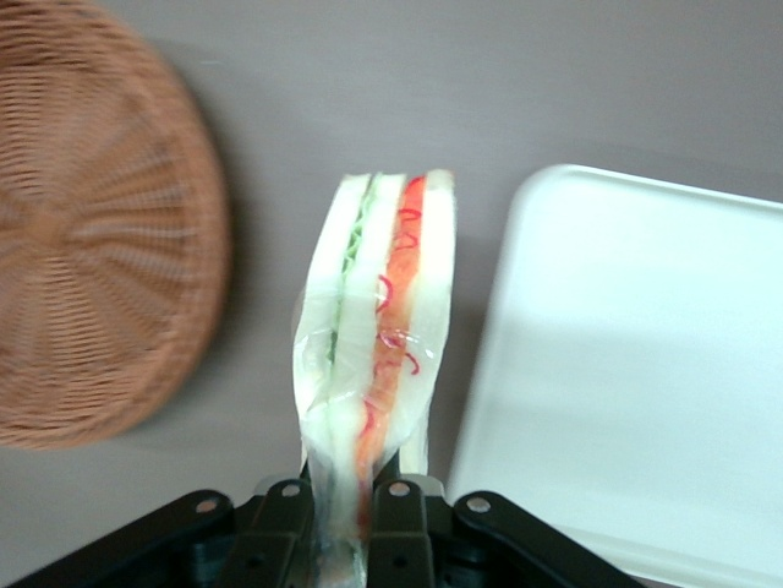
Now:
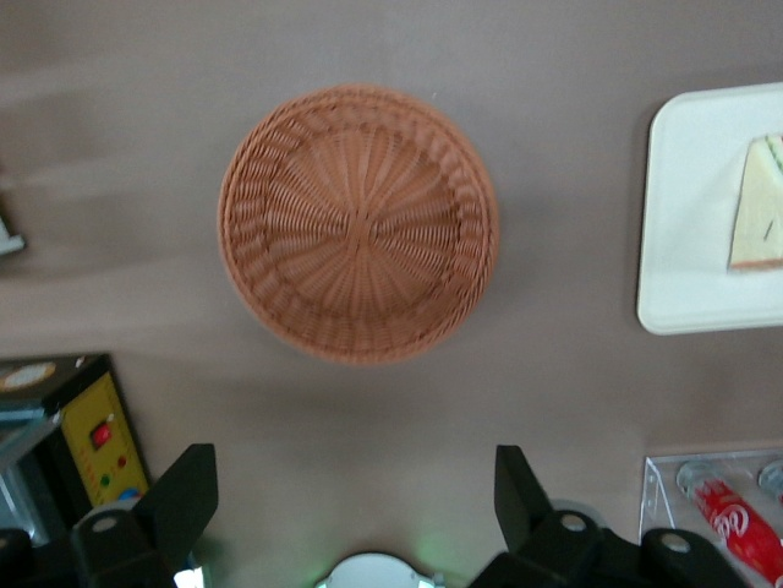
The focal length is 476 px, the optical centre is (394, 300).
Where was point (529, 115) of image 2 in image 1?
[337, 134]
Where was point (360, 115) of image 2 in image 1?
[61, 47]
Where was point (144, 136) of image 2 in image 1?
out of view
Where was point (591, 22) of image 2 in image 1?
[454, 22]
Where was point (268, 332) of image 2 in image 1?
out of view
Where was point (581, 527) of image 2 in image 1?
on the gripper
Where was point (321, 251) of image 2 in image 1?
out of view
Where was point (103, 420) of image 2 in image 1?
out of view
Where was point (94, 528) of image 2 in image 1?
on the gripper
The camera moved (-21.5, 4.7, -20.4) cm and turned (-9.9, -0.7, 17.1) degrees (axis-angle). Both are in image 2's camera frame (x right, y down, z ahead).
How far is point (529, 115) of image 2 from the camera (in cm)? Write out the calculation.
Match in image 1: (337, 134)
Lens distortion: small
Corrected for the turn = (337, 134) rotated by (9.9, 0.7, -17.1) degrees = (276, 63)
Shift in x = 276 - 529 = -253 px
Pixels from centre = 276 - 394 = -118 px
Depth = (focal length * move right - pixels from centre * move ahead) / shift = (476 * (-21.5) - (-118) * (-20.4)) / (-253) = (-10234 - 2407.2) / (-253) = -12641.2 / (-253) = 50.0 cm
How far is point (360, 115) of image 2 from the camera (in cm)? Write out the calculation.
Match in image 1: (61, 47)
Lens distortion: small
Corrected for the turn = (61, 47) rotated by (9.9, 0.7, -17.1) degrees = (-39, 59)
Shift in x = -39 - 360 = -399 px
Pixels from centre = -39 - 394 = -433 px
Depth = (focal length * move right - pixels from centre * move ahead) / shift = (476 * (-21.5) - (-433) * (-20.4)) / (-399) = (-10234 - 8833.2) / (-399) = -19067.2 / (-399) = 47.8 cm
